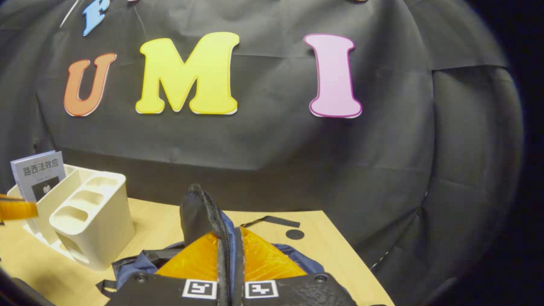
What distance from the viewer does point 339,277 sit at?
0.35 m

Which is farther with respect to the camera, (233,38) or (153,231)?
(233,38)

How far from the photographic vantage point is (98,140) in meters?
0.55

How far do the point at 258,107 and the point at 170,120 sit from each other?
0.29 m

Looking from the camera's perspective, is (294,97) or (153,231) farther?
(294,97)

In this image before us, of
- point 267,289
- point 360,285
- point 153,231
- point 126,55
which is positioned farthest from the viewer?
point 126,55

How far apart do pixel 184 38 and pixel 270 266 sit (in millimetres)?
765

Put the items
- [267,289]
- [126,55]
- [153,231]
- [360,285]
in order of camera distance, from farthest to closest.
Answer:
1. [126,55]
2. [153,231]
3. [360,285]
4. [267,289]

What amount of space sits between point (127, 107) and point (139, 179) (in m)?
0.30

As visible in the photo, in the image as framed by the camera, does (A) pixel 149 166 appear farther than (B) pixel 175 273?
Yes

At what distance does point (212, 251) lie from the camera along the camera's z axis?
99mm

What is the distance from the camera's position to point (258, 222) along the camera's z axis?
59.4cm

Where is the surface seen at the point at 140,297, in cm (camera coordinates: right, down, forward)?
(-4.5, 6.3, 4.2)

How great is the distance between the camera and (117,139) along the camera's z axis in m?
0.56

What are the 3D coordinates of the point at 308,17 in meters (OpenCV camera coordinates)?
(0.166, -0.547, 0.555)

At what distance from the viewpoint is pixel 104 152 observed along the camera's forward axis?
0.56 m

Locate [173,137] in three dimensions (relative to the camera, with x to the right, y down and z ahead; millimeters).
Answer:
(-314, -60, 584)

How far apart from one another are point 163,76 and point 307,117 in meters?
0.50

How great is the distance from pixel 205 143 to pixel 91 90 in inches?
22.97

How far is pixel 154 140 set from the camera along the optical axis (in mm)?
578

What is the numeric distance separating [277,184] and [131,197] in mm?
556

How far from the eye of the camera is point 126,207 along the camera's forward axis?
0.37m

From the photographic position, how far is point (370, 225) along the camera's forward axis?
2.178ft
